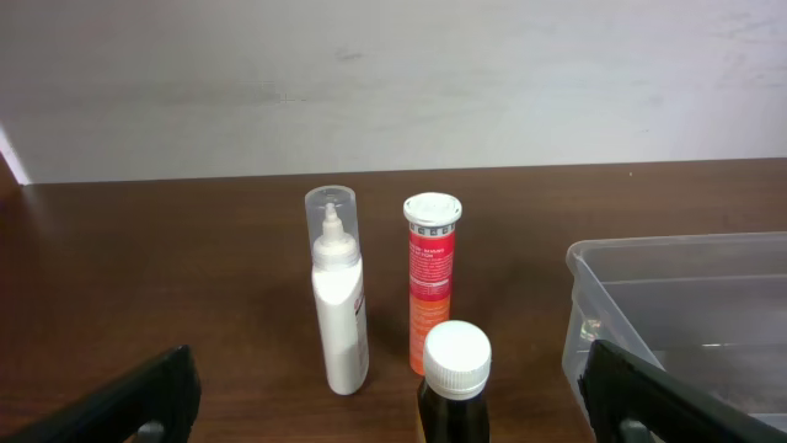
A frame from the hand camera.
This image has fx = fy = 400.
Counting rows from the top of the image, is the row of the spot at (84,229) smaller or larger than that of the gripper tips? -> Smaller.
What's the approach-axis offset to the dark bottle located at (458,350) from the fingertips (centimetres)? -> About 6.2 centimetres.
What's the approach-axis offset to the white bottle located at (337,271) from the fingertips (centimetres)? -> About 13.4 centimetres.
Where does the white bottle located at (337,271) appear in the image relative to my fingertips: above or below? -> Above.
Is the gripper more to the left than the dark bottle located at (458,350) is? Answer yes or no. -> Yes.
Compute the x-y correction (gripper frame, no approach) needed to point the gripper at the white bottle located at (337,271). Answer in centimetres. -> Left 3.4 centimetres and down 6.1 centimetres.
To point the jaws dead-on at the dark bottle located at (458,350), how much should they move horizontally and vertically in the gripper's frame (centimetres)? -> Right 2.9 centimetres and down 5.5 centimetres.
